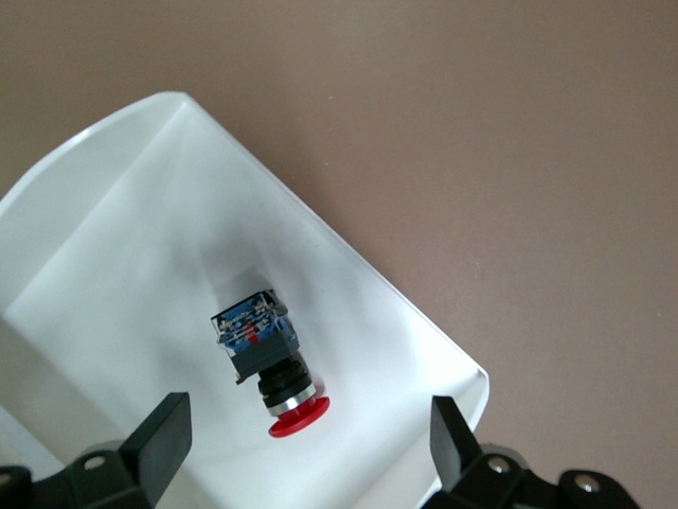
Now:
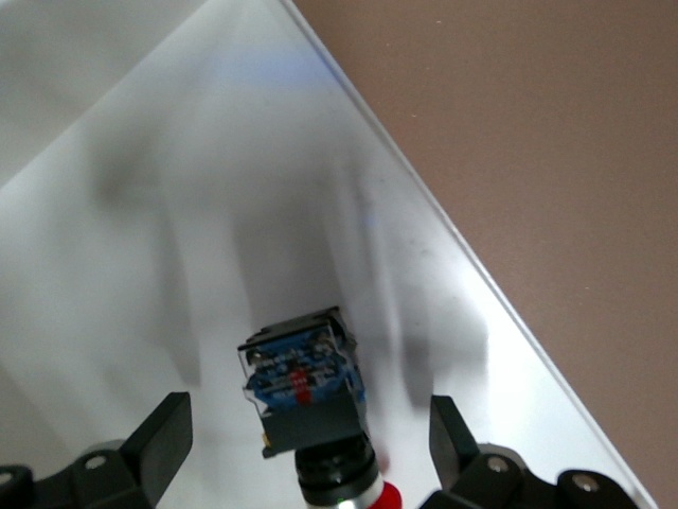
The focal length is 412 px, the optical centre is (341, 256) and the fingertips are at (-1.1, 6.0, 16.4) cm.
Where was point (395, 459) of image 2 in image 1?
[327, 384]
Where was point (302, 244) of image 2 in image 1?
[244, 255]
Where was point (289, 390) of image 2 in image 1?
[244, 337]
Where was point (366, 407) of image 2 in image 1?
[297, 345]
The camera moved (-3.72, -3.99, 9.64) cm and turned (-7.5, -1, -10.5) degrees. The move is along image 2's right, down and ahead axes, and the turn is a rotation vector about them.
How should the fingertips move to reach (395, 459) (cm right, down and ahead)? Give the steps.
In image 1: (327, 384)
Lens distortion: small
Without the rotation = (327, 384) rotated by (7.5, 1, 10.5) degrees = (317, 323)
Parallax in y = 323 - 459 = -136 px
Pixels from centre = 323 - 256 = 67 px
Depth = (focal length * move down - pixels from centre * move ahead) / parallax = (412 * (-3.99) - 67 * 9.64) / (-136) = (-1643.88 - 645.88) / (-136) = -2289.76 / (-136) = 16.8 cm
Right of the camera = (x - centre x) * depth / focal length = (395 - 341) * 16.8 / 412 = 2.2 cm
Down from the camera = (y - centre y) * depth / focal length = (459 - 256) * 16.8 / 412 = 8.3 cm
From the fingertips = (right, down, depth) - fingertips = (2.2, 8.3, 16.8) - (-1.1, 6.0, 16.4) = (3.3, 2.3, 0.4) cm
If I closed now, would that point be between the fingertips? no
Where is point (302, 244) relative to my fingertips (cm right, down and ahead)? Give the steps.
In image 1: (244, 255)
Lens distortion: small
Without the rotation = (244, 255) rotated by (7.5, 1, 10.5) degrees = (257, 184)
Parallax in y = 184 - 244 = -60 px
Pixels from centre = 184 - 256 = -72 px
Depth = (focal length * move down - pixels from centre * move ahead) / parallax = (412 * (-3.99) - (-72) * 9.64) / (-60) = (-1643.88 - (-694.08)) / (-60) = -949.8 / (-60) = 15.8 cm
Right of the camera = (x - centre x) * depth / focal length = (302 - 341) * 15.8 / 412 = -1.5 cm
Down from the camera = (y - centre y) * depth / focal length = (244 - 256) * 15.8 / 412 = -0.5 cm
From the fingertips = (right, down, depth) - fingertips = (-1.5, -0.5, 15.8) - (-1.1, 6.0, 16.4) = (-0.4, -6.5, -0.6) cm
If I closed now, would that point be between the fingertips? no
